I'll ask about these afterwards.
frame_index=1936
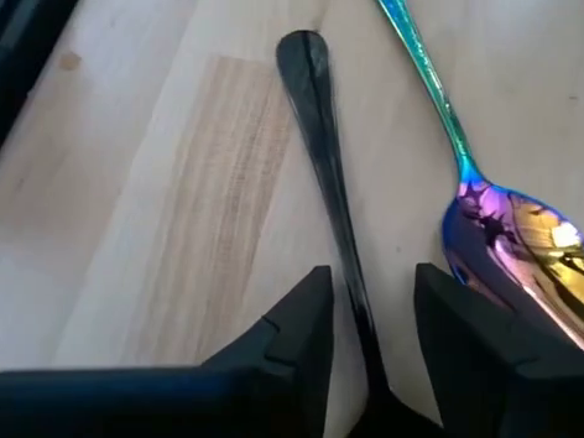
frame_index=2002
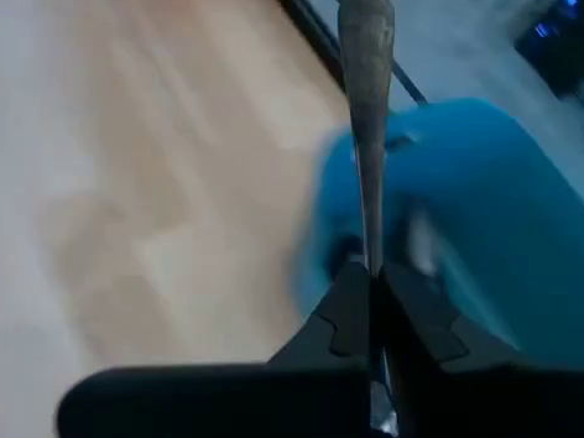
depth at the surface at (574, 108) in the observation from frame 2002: 2310 mm
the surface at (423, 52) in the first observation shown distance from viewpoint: 115 mm
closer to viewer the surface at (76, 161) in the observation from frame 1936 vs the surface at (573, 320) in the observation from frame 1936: the surface at (573, 320) in the observation from frame 1936
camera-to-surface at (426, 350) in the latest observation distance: 63 mm
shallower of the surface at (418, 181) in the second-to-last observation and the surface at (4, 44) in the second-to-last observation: the surface at (418, 181) in the second-to-last observation
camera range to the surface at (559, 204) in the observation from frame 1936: 98 mm
